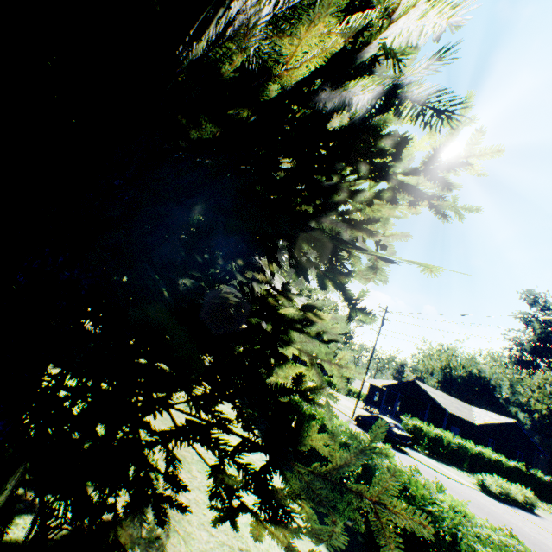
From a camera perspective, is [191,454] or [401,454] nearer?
[191,454]

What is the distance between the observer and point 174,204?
7.06ft

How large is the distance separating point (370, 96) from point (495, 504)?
76.6ft

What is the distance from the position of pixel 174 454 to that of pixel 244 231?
125 inches

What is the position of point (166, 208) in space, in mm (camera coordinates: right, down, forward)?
(-866, -529, 2168)

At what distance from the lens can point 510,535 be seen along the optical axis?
4.80 meters

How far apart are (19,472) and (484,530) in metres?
6.67

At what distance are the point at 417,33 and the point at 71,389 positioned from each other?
435 cm

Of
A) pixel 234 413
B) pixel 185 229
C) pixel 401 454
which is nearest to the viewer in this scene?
pixel 185 229

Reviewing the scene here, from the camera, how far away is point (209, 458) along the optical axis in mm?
7028

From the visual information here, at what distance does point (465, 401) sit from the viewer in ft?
210

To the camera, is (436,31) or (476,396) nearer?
(436,31)

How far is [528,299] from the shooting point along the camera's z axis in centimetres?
5244

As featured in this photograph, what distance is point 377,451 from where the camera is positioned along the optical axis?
260 centimetres

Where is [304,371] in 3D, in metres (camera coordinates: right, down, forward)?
(0.54, 1.83, 5.31)

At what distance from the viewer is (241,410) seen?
2596mm

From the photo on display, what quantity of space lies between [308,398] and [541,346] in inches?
2517

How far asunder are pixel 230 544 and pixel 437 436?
28728mm

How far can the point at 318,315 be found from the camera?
5.01 meters

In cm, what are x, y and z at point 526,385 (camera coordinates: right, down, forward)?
(6157, 2702, 6830)

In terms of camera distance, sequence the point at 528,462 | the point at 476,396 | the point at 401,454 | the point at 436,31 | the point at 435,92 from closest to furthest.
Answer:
the point at 435,92 < the point at 436,31 < the point at 401,454 < the point at 528,462 < the point at 476,396

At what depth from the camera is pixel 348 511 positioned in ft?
7.25

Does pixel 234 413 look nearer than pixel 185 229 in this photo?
No
